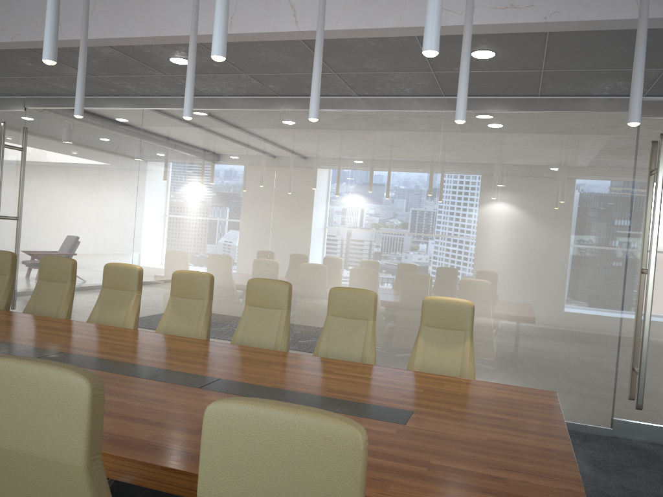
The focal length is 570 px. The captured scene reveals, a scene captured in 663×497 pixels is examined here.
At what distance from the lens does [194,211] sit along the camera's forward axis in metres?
7.46

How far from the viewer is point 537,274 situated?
6163 millimetres

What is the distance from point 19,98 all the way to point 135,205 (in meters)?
2.54

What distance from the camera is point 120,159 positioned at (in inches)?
307

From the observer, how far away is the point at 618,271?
592 centimetres

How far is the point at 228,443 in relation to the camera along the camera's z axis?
4.77 ft

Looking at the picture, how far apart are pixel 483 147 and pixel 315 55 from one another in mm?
2994

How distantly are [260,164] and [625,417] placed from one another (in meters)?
4.97

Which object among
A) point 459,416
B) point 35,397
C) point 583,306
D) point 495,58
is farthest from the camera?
point 583,306

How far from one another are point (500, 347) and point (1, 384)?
5.43 m

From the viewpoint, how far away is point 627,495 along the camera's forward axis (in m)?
4.49

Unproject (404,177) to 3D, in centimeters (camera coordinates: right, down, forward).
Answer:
(85, -82, 661)

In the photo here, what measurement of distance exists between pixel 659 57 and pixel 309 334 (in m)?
4.54

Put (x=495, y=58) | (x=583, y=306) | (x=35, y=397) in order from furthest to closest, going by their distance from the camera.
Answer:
(x=583, y=306)
(x=495, y=58)
(x=35, y=397)

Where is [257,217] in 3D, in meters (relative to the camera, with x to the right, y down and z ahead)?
(-0.93, -0.38, 7.18)

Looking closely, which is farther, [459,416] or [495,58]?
[495,58]

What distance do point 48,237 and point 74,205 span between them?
64 cm

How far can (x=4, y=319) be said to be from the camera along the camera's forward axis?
498 cm

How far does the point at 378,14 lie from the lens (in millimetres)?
4490

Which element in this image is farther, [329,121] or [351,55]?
[329,121]

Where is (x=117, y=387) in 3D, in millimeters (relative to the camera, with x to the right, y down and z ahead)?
(-1205, 782, 3232)

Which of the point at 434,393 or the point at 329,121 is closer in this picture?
the point at 434,393

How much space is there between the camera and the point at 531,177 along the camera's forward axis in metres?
6.19
